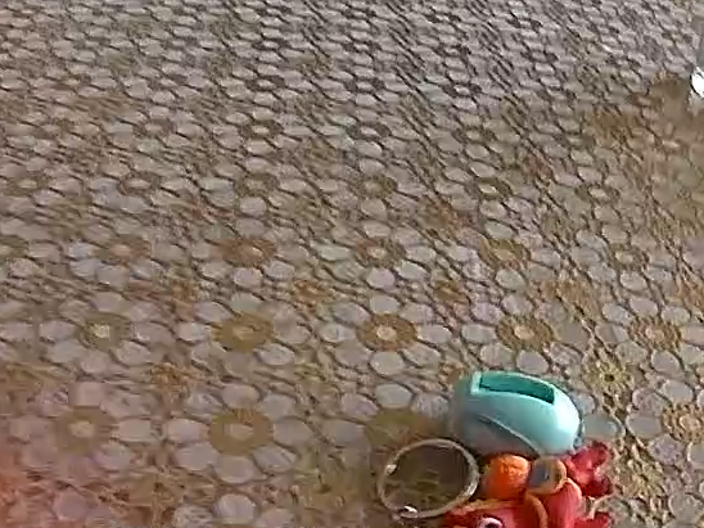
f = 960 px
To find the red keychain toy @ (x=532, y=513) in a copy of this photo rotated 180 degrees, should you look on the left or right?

left

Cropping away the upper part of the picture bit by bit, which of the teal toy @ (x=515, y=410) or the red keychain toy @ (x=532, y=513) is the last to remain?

the red keychain toy

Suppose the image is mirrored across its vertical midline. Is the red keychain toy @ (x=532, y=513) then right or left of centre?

left

